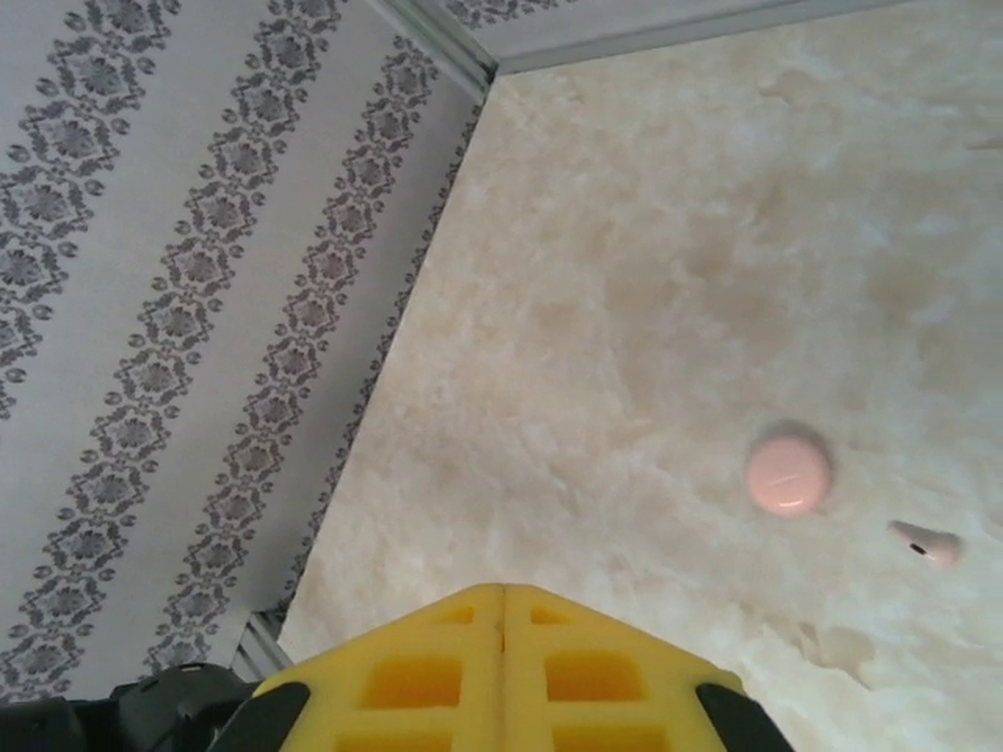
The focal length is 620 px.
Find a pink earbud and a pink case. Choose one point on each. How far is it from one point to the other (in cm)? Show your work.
Pink earbud: pixel (925, 544), depth ≈ 33.2 cm
Pink case: pixel (787, 470), depth ≈ 37.4 cm
Offset across the image ≈ 6.7 cm
Depth offset = 37.4 − 33.2 = 4.2 cm
Distance = √(offset across the image² + depth offset²) = √(6.7² + 4.2²) = 7.9 cm
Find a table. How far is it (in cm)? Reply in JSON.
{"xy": [657, 314], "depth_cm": 48.8}
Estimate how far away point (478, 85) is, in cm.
77.6
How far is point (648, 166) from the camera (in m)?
0.536
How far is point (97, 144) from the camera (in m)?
0.540
